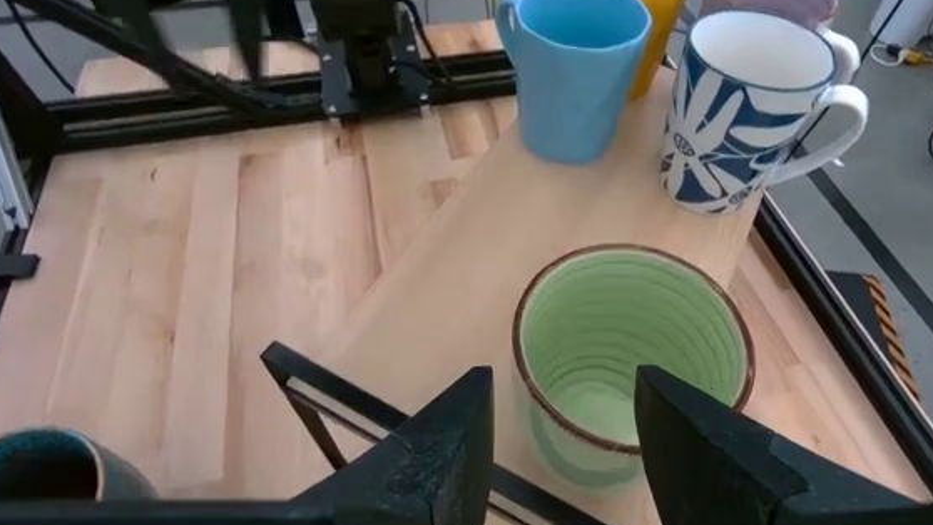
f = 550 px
- Suppose a toy car drives from the white blue-patterned mug seen at (763,69) straight to the photo's left side. Does it have to cross the middle of the photo?
- Yes.
- If a grasp were aimed at the exact centre of this view, on which side of the gripper would the green mug seen at (621,308) be, left or right?
- Right.
- Is it wrong to say that the green mug seen at (621,308) sits right of the white blue-patterned mug seen at (763,69) from the camera's point of view?
- Yes.
